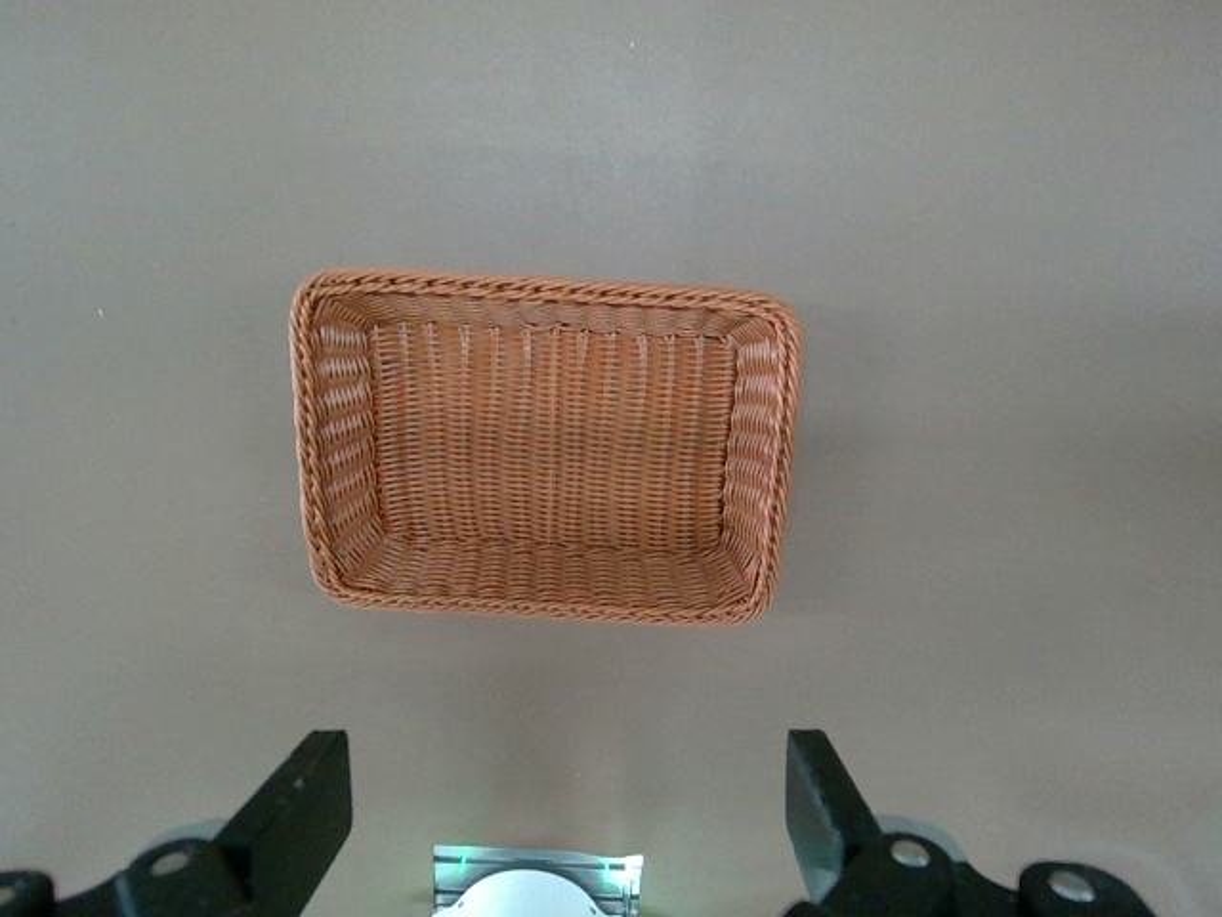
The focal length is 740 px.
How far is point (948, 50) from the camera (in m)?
0.491
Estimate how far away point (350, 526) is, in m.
0.548
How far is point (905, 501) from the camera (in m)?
0.576
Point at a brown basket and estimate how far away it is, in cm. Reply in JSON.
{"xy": [548, 447], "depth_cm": 56.1}
